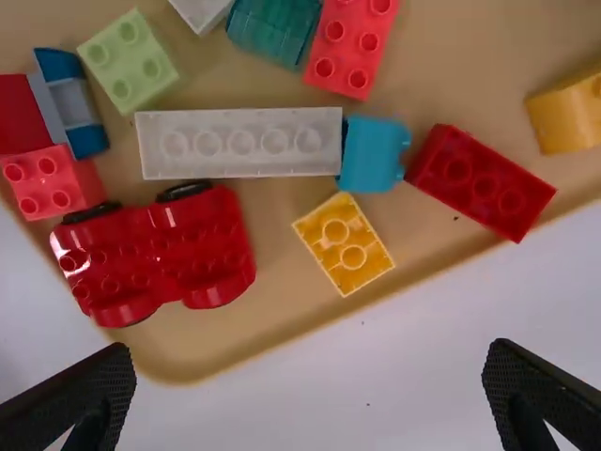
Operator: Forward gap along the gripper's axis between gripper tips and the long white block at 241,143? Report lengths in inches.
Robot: 4.3 in
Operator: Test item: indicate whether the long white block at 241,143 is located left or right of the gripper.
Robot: left
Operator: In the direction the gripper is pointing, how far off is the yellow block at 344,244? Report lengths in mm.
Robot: 94 mm
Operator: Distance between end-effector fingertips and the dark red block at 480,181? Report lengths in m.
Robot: 0.130 m
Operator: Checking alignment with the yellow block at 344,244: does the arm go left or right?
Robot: right
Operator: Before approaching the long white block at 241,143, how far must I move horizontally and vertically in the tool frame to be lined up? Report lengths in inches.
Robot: 1.3 in left and 1.2 in up
